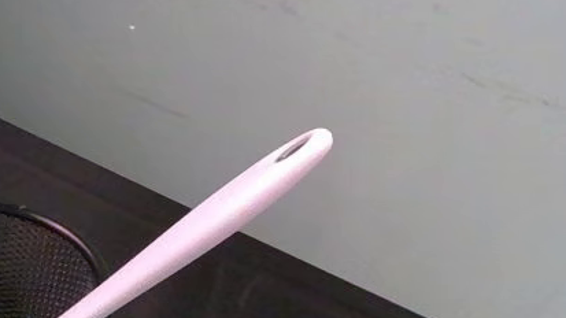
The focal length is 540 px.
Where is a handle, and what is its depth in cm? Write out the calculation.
Position in the image: (277, 172)
Edges: (145, 248), (166, 277)
Span in pixels = √((166 - 145)² + (277 - 248)²) = 36 px
Actual span ≈ 1.0 cm
Depth = focal length × actual span / span in pixels = 540 × 1.0 / 36 = 15.0 cm
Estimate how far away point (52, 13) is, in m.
0.768
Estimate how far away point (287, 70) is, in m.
0.694
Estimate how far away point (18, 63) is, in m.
0.815
